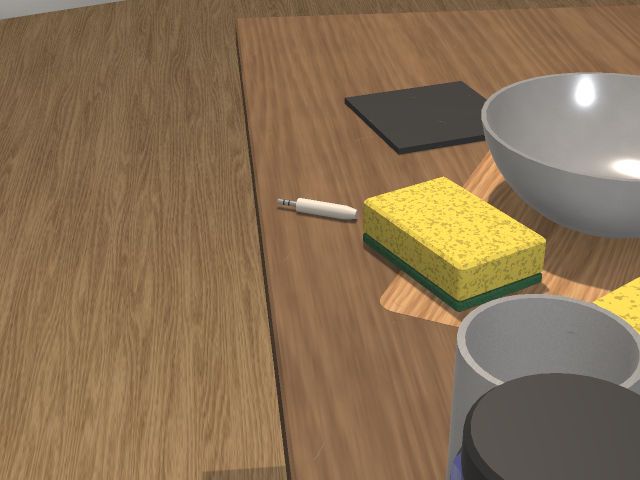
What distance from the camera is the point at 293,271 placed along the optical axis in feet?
2.062

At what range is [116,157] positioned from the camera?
2450mm

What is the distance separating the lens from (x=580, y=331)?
432 millimetres

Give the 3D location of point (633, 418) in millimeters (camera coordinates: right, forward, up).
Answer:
(93, 325, -53)

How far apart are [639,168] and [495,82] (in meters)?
0.196

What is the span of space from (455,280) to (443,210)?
6.2 cm

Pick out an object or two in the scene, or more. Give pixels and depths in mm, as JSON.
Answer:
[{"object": "tile", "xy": [423, 116], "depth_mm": 814}]

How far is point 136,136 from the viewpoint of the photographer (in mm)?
2550

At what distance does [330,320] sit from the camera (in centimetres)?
58.4

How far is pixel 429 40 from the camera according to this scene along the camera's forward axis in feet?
3.207

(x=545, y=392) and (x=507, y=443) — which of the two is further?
(x=545, y=392)

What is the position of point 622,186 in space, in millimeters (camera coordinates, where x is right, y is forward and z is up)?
(164, 596, 29)

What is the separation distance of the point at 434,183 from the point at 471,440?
358 millimetres

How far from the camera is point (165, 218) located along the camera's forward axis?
2.198 meters

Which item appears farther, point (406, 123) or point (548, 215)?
point (406, 123)

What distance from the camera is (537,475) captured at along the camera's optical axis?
30.3 centimetres

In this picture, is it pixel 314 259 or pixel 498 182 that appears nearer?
pixel 314 259

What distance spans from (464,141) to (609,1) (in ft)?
9.471
